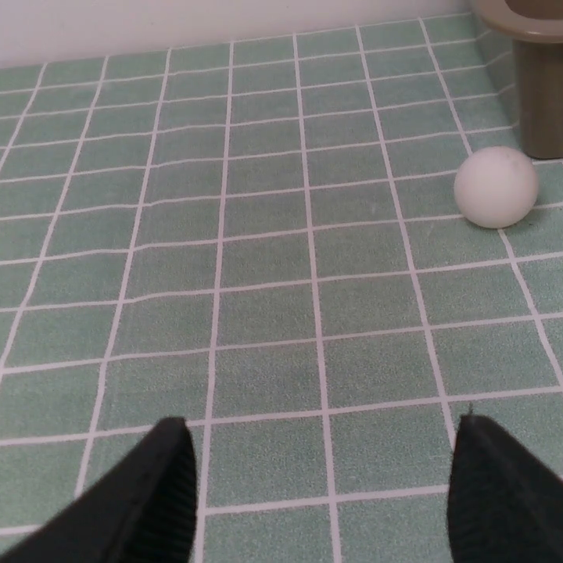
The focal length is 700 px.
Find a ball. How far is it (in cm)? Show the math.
Pixel: (496, 174)
Endpoints: (453, 187), (538, 187)
Span in pixels = 538 - 453 = 85 px
True span ≈ 3.9 cm
Depth = focal length · true span / span in pixels = 700 · 3.9 / 85 = 32.1 cm
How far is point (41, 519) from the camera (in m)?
0.257
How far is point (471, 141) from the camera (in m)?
0.410
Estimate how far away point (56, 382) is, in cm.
30.4
